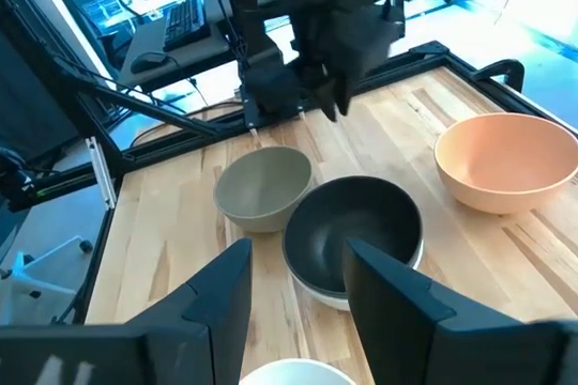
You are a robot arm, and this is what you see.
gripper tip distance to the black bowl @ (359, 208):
0.344 m
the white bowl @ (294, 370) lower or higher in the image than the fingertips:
lower
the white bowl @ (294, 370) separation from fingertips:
0.253 m
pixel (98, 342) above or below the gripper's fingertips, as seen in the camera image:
below
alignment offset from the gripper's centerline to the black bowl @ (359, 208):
0.103 m to the right, then 0.115 m down
